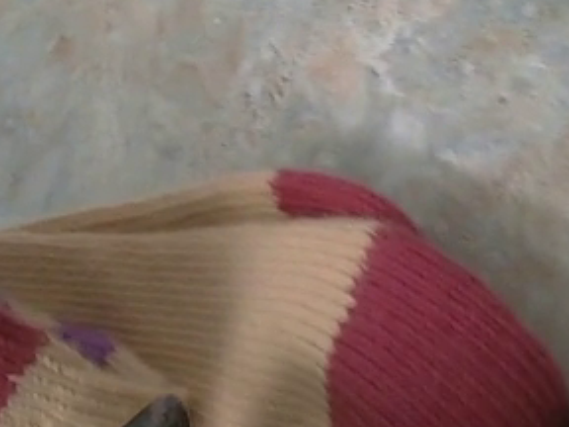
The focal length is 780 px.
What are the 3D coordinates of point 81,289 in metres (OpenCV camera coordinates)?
(-0.035, 0.013, 0.139)

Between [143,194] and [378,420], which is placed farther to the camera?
[143,194]

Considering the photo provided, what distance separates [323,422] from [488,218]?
1.52 inches

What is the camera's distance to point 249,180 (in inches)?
4.96

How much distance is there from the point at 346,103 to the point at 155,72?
0.055 m

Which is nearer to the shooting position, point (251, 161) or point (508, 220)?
point (508, 220)

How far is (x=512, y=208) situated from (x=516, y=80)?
21 mm

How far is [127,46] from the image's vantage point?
18.2cm

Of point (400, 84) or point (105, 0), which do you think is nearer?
point (400, 84)

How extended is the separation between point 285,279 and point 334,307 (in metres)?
0.011

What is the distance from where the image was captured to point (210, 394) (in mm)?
116

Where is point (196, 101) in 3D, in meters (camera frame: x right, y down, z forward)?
(-0.018, -0.023, 0.162)

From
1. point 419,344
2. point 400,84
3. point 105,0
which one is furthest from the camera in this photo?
point 105,0

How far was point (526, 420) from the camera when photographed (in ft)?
0.292

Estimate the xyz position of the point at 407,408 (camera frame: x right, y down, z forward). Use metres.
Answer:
(0.015, 0.023, 0.092)

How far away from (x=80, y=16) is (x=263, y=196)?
100 millimetres

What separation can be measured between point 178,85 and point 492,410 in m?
0.103

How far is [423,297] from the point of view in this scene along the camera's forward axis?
0.312ft

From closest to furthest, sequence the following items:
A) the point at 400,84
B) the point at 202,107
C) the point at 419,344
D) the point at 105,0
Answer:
1. the point at 419,344
2. the point at 400,84
3. the point at 202,107
4. the point at 105,0

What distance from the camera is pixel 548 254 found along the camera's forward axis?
0.107 metres

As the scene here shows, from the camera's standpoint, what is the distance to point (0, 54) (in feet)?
0.714

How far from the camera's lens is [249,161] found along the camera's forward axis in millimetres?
148

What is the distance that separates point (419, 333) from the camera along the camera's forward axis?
94 millimetres
